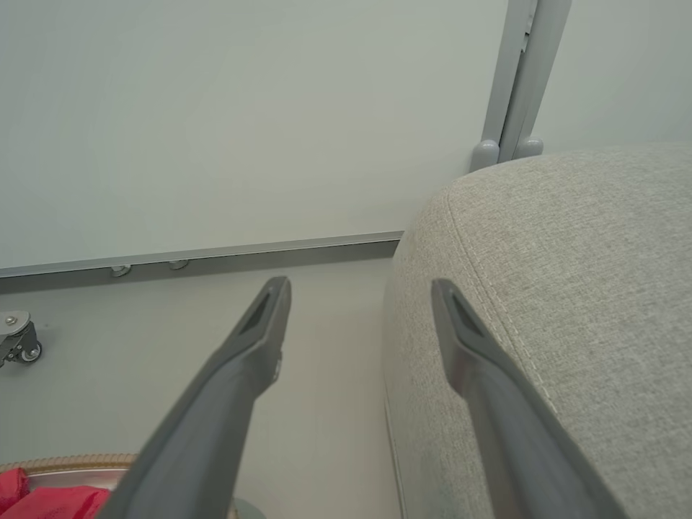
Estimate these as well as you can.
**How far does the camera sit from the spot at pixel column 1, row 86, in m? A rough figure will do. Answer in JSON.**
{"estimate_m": 0.42}

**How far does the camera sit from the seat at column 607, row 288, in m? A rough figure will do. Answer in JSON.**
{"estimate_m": 0.16}

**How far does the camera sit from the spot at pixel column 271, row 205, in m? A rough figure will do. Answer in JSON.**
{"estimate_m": 0.57}

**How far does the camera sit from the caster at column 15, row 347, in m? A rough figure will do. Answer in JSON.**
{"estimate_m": 0.52}

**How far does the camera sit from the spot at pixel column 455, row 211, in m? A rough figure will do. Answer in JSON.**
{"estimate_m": 0.25}

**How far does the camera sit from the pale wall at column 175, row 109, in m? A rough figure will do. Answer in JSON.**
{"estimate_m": 0.46}

